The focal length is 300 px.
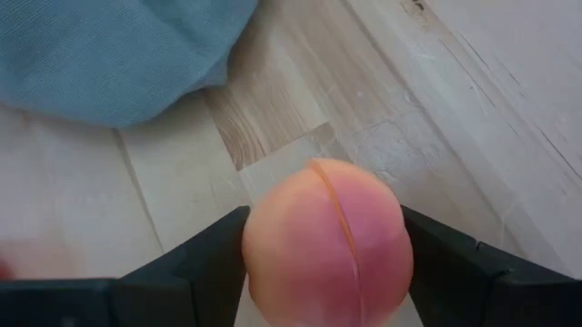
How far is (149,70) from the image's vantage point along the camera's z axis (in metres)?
0.112

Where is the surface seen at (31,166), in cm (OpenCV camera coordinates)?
(-13.0, 0.1, 14.6)

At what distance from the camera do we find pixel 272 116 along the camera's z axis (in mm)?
127

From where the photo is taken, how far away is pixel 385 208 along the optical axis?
0.256 ft

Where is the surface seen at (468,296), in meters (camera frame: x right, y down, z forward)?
(0.039, 0.029, 0.065)

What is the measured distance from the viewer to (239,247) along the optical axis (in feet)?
0.288

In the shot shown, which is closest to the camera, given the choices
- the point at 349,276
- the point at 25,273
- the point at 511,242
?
the point at 349,276

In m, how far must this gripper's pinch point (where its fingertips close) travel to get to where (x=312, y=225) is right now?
0.036

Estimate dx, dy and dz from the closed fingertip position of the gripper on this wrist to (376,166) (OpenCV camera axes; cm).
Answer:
(2.2, -1.8, 0.6)

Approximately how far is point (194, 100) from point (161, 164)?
33 millimetres

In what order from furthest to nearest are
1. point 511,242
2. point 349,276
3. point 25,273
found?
point 25,273 > point 511,242 > point 349,276

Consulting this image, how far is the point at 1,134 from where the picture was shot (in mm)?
153

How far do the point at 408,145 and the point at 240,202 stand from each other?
2.79 inches

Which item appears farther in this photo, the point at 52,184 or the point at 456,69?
the point at 52,184

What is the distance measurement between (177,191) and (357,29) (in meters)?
0.106

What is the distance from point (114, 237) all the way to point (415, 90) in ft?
0.470

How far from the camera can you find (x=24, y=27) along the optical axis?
0.102 m

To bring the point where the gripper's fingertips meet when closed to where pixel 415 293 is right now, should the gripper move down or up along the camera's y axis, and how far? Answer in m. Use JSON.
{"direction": "down", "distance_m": 0.020}

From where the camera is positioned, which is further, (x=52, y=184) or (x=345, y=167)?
(x=52, y=184)

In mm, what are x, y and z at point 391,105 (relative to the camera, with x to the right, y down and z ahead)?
(40, -24, 119)

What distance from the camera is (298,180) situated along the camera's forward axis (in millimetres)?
84

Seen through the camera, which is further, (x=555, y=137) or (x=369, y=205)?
(x=555, y=137)

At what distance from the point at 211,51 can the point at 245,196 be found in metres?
0.060

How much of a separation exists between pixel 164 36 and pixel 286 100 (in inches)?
2.08

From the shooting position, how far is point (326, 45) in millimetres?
129

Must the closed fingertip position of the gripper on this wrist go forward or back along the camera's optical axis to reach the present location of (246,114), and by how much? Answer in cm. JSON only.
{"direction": "forward", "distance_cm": 2.0}

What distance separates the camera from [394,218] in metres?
0.079
